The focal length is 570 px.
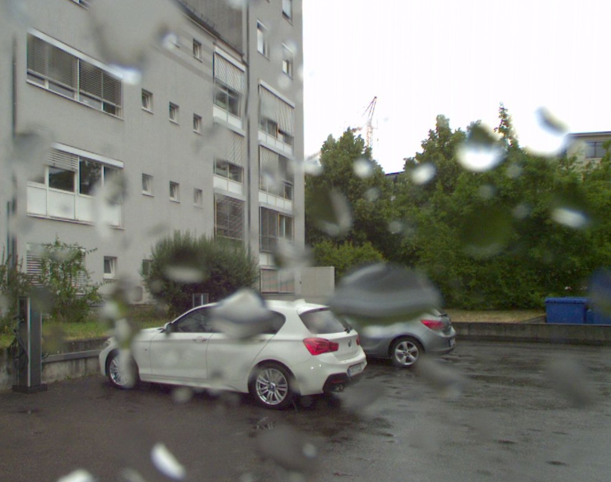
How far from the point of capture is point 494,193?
24.9 meters

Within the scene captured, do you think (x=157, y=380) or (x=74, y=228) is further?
(x=74, y=228)

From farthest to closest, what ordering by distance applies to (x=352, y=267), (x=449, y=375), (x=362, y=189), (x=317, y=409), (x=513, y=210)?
(x=362, y=189), (x=352, y=267), (x=513, y=210), (x=449, y=375), (x=317, y=409)

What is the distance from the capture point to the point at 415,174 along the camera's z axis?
4279cm

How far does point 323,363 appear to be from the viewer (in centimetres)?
733

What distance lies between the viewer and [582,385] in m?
10.2

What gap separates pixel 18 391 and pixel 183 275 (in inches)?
287

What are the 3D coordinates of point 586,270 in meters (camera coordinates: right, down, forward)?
(10.79, 1.26, 24.44)

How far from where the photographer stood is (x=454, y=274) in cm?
2480

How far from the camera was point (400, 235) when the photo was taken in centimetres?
4421

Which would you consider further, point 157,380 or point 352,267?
point 352,267

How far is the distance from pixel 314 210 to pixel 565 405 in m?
33.6

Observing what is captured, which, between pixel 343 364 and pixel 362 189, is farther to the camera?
pixel 362 189

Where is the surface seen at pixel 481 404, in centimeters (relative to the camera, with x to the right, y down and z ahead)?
(235, 223, 807)

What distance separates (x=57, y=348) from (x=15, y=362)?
97 cm

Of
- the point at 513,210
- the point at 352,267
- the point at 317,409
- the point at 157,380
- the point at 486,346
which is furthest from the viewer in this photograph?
the point at 352,267

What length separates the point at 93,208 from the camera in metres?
17.9

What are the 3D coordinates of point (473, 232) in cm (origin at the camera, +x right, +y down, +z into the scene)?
(684, -24, 2550)

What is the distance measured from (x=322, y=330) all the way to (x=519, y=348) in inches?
375

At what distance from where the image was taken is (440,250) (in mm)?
25427

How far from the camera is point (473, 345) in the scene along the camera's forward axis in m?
16.1

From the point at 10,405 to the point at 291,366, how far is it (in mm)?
3919

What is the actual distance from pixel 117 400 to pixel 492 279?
2022 centimetres
